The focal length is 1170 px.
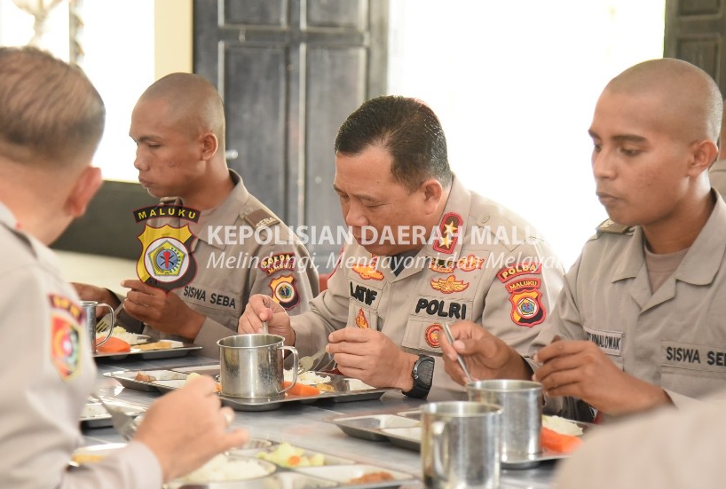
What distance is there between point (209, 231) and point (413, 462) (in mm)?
1842

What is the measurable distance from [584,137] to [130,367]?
6896 mm

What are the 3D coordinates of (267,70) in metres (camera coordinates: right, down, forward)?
(-0.53, -0.97, 6.52)

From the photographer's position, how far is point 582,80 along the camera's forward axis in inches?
378

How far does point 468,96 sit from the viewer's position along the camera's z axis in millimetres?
10029

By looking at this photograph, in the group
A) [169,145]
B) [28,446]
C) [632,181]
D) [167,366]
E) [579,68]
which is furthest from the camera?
[579,68]

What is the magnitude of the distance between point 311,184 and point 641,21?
12.9ft

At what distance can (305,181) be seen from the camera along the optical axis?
6.64 m

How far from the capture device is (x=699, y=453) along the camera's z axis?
704mm

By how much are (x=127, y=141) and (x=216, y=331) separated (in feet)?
22.1

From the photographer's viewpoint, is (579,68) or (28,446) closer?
(28,446)

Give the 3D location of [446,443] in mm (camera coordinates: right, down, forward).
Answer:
(131, 310, 1824)

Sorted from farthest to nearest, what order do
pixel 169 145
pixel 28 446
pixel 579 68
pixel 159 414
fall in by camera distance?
pixel 579 68 → pixel 169 145 → pixel 159 414 → pixel 28 446

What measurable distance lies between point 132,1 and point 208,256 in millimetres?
6477

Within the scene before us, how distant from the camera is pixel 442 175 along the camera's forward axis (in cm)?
308

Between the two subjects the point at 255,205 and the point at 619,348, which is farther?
the point at 255,205

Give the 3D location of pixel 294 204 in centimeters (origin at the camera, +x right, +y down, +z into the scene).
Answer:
(-39, -23, 663)

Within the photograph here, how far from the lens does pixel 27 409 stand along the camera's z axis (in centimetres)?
142

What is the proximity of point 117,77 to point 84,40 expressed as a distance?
406 mm

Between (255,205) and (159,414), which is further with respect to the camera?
(255,205)

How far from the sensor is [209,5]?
6.42m

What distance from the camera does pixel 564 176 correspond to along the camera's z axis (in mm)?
9453

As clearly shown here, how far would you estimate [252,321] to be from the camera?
3.01 metres
